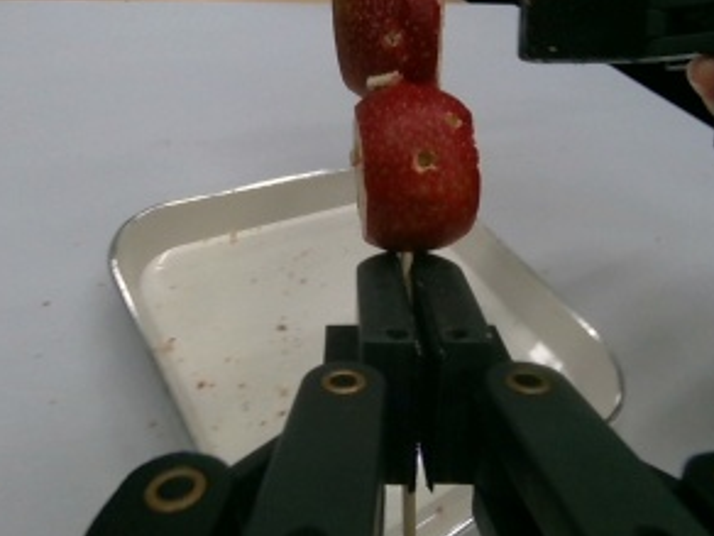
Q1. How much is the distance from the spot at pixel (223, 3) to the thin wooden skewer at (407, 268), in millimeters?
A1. 383 millimeters

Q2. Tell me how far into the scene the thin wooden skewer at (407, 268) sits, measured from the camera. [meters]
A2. 0.099 meters

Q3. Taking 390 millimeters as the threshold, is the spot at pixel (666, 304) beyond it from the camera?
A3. No

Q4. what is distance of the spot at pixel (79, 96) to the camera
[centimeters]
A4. 27.5 centimeters

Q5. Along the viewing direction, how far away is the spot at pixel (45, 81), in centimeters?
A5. 27.7 centimeters

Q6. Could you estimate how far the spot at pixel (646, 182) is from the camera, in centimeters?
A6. 34.6 centimeters

